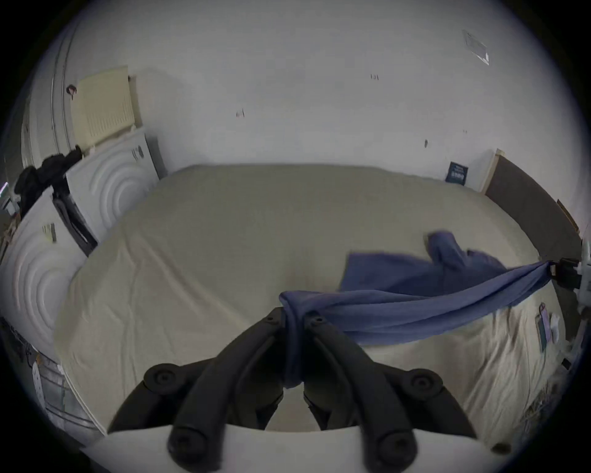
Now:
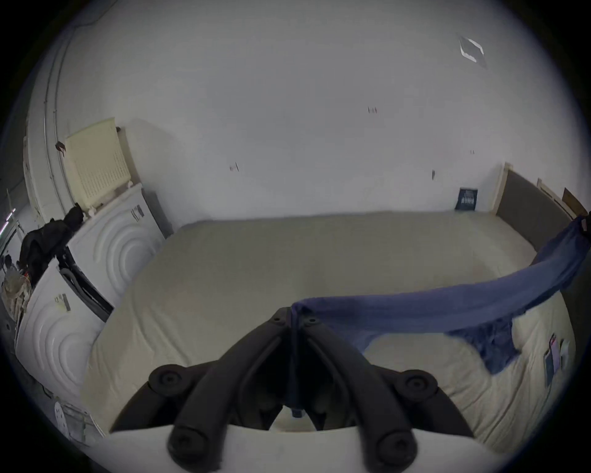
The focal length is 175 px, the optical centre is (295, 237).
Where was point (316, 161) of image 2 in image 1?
[319, 113]
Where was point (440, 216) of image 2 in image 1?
[429, 181]
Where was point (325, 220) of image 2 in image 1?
[321, 166]
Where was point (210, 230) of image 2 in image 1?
[208, 169]
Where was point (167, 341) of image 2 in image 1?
[153, 252]
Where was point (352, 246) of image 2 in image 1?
[346, 184]
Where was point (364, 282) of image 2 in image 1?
[357, 207]
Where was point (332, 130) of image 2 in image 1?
[336, 88]
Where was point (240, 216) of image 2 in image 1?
[239, 160]
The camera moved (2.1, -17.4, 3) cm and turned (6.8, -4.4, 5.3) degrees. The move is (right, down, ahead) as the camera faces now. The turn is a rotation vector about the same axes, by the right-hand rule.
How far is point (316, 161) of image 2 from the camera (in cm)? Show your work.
Match in image 1: (319, 113)
Lens distortion: too large to triangulate
Estimated depth ~ 70.1 cm
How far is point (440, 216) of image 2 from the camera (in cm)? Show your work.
Match in image 1: (429, 181)
Lens distortion: too large to triangulate
Estimated depth ~ 66.2 cm
